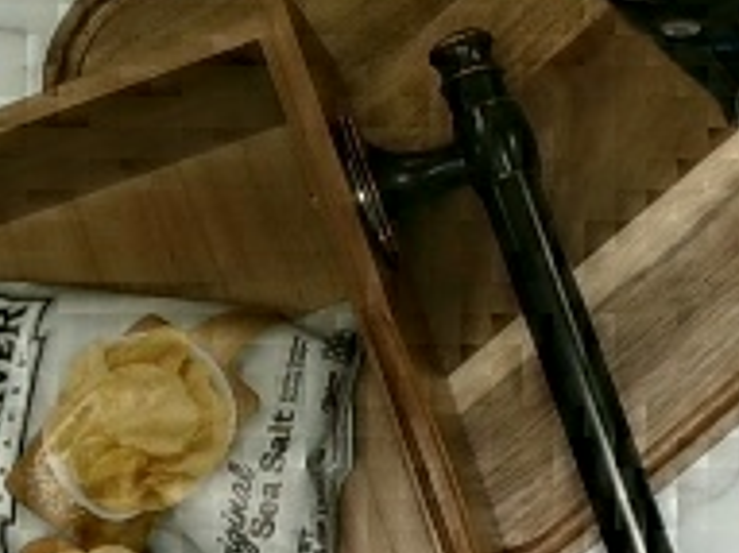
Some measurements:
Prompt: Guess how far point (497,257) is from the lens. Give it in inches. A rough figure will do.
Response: 19 in

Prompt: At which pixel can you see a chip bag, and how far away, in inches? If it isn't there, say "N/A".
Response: (121,442), 17 in

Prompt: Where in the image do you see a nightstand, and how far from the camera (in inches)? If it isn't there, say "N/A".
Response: N/A

